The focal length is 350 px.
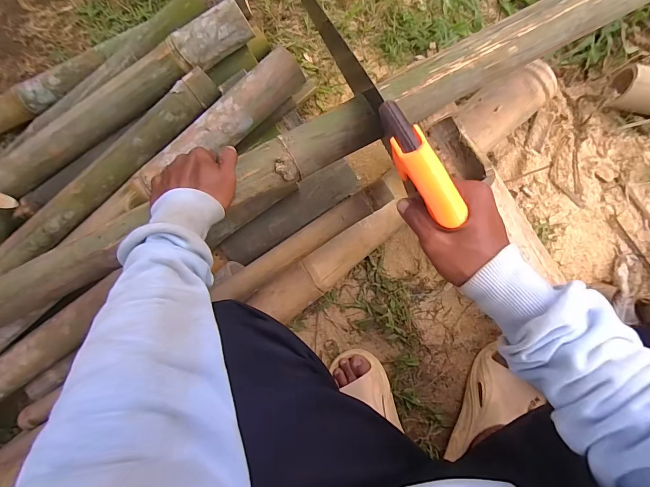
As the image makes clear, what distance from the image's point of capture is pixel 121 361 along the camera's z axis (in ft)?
0.89

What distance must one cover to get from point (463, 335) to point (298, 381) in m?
0.35

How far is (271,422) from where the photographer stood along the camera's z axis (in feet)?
1.16

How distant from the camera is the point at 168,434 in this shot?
10.92 inches

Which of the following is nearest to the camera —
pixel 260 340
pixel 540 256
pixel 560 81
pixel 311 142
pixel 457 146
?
pixel 260 340

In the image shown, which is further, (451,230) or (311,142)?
(311,142)

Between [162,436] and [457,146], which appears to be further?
[457,146]

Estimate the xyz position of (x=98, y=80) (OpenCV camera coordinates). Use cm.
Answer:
(-39.8, -28.7, 61.7)

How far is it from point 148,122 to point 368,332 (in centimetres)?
49.8

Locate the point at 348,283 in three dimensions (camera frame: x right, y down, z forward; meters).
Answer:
(0.044, 0.077, 0.662)

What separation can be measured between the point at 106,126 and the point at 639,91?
854 millimetres

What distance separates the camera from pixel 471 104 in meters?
0.57

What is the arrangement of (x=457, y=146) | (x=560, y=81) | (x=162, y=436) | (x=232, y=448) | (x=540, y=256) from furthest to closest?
(x=560, y=81), (x=457, y=146), (x=540, y=256), (x=232, y=448), (x=162, y=436)

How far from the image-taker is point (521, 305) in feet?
0.91

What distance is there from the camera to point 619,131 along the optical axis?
604 mm

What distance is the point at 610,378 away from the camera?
0.25 m

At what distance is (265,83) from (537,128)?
1.550 feet

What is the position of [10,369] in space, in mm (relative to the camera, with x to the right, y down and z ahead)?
(-515, 207, 574)

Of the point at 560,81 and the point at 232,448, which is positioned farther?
the point at 560,81

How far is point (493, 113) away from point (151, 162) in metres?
0.53

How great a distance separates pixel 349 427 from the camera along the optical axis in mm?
416

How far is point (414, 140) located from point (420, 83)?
0.429 ft

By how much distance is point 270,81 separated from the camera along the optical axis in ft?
1.67
